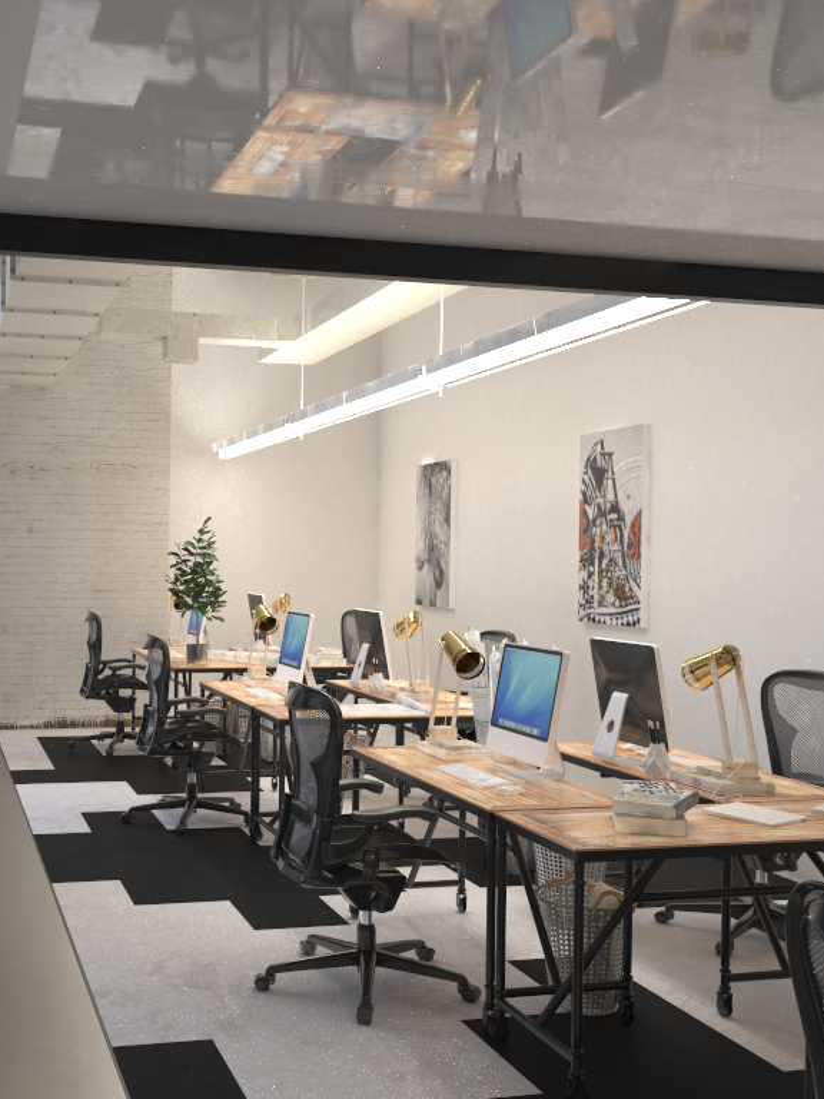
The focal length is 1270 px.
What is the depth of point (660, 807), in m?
3.821
